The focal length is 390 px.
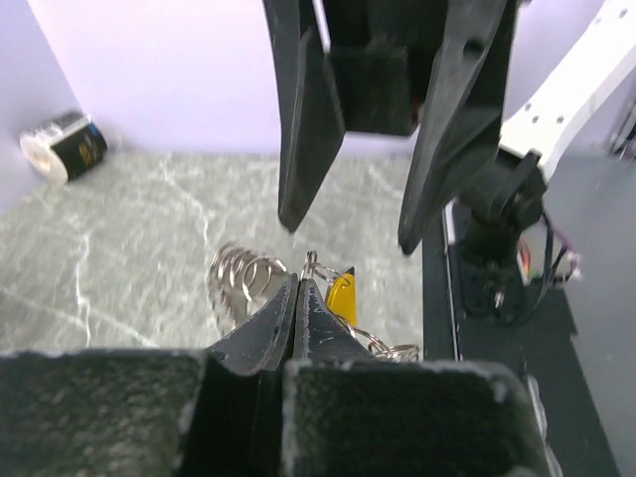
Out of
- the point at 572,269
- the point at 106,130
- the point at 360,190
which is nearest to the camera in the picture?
the point at 572,269

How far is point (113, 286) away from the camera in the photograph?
0.519 meters

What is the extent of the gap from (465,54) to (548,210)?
496mm

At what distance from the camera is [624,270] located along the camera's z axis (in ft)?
1.510

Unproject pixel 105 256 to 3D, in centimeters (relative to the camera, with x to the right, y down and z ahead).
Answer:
(-30.8, 2.3, 56.4)

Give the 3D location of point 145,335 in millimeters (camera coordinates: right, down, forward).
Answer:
(-202, 111, 456)

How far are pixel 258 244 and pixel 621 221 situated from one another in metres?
0.499

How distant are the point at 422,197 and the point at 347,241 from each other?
39.6 cm

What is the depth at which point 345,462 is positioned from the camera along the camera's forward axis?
0.029 metres

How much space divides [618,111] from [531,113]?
1.175 feet

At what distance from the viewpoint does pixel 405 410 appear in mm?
31

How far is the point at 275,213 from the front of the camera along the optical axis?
0.605 metres

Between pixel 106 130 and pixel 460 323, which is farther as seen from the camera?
pixel 106 130

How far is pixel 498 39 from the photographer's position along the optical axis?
15.0cm

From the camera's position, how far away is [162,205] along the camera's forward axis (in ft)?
2.122

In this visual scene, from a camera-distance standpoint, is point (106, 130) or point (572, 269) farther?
point (106, 130)

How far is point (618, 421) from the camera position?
1.116 ft

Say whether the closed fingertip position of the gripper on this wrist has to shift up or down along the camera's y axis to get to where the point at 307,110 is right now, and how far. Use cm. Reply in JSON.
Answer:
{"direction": "up", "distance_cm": 7.6}

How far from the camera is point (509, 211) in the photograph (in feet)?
1.297

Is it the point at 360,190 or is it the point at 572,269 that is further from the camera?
the point at 360,190

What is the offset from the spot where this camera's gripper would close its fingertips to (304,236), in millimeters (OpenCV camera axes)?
(-11, -25, 411)

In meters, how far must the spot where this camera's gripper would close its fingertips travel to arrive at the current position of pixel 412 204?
0.053

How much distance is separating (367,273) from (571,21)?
47.3 cm

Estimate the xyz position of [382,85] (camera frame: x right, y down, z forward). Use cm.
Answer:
(3.2, -7.6, 19.0)

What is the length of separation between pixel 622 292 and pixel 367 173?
15.23 inches

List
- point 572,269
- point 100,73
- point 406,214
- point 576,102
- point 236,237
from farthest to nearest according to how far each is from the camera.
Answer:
point 100,73 > point 236,237 > point 572,269 > point 576,102 > point 406,214

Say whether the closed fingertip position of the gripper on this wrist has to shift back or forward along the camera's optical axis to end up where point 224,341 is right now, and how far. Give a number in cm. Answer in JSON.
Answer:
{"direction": "back", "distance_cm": 6.3}
